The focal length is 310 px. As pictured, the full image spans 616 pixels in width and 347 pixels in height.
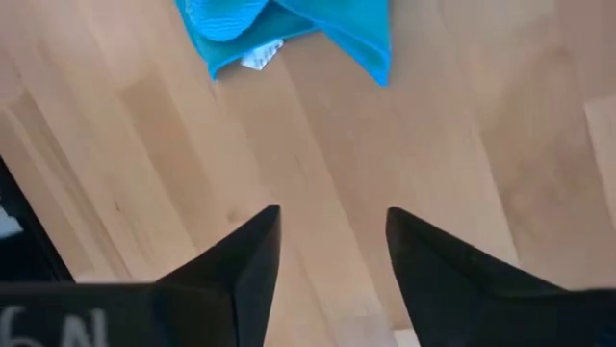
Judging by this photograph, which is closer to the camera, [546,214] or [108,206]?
[546,214]

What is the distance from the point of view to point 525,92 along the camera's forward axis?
0.163m

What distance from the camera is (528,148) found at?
17.1 cm

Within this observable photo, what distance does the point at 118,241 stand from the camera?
0.300 m

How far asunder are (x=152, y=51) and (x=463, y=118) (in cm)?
21.6

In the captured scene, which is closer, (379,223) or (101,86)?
(379,223)

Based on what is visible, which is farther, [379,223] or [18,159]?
[18,159]

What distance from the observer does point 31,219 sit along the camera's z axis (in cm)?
33.4

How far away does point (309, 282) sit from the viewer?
0.244m

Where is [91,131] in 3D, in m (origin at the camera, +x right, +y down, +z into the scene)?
(-0.188, -0.037, 0.268)

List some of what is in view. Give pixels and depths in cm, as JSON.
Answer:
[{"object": "small white tag", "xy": [260, 56], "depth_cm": 20.0}, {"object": "teal towel", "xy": [288, 23], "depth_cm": 18.3}]

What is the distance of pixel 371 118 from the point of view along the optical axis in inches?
7.56

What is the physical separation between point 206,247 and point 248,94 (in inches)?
5.40

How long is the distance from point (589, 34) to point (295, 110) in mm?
158

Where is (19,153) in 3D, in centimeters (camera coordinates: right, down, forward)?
(-28.8, -2.0, 30.8)

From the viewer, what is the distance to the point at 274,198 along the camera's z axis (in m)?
0.231

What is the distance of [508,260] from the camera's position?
192mm

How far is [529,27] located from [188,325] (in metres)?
0.196
